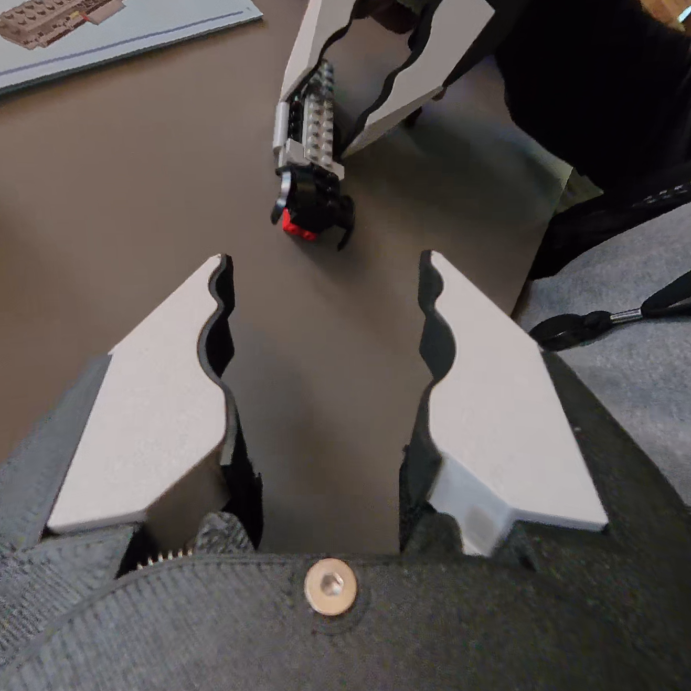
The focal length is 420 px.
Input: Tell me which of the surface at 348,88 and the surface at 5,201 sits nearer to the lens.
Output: surface at 5,201
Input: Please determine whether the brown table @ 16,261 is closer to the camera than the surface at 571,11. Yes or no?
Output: yes
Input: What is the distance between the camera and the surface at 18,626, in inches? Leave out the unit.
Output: 2
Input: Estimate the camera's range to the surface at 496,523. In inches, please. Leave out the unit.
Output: 3
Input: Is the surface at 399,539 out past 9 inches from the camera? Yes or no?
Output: no
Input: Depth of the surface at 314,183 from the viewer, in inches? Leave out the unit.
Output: 7
